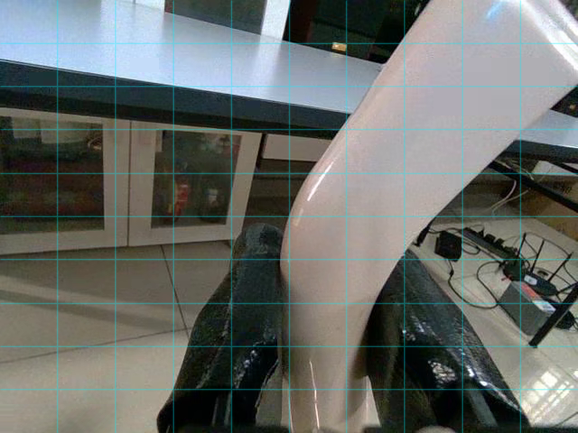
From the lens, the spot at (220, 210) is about 42.2 in away.
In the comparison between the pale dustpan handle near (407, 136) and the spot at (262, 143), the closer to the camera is the pale dustpan handle near (407, 136).
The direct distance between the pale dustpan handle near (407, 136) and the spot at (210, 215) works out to 40.9 in.
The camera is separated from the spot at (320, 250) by 2.5 in.
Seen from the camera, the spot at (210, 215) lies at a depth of 42.0 in.
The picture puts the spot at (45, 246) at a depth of 35.4 in.
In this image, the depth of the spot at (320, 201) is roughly 2.5 in.
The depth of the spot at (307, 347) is 2.8 in.
